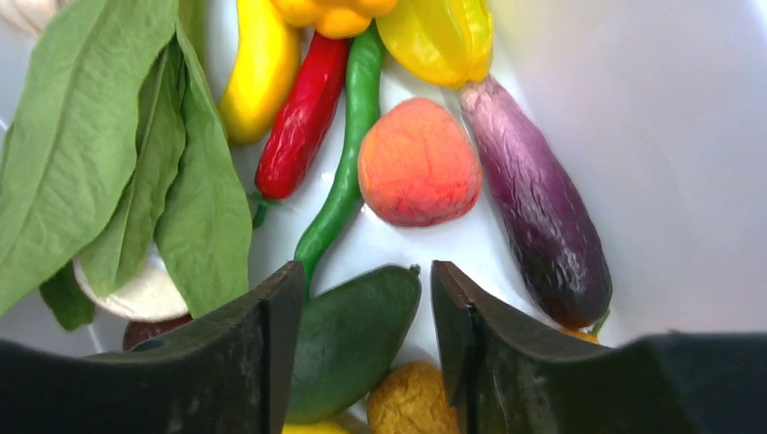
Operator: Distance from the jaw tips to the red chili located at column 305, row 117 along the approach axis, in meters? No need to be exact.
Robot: About 0.10 m
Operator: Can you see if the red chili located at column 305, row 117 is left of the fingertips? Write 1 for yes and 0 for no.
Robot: 1
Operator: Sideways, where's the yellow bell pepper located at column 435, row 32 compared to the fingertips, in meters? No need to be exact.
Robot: Right: 0.03 m
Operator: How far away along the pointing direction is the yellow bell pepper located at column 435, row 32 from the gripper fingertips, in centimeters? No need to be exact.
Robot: About 12 cm
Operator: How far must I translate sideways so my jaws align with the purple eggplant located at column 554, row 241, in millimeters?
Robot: Right: 93 mm
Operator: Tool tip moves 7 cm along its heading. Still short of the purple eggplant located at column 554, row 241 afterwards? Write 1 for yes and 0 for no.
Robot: 0
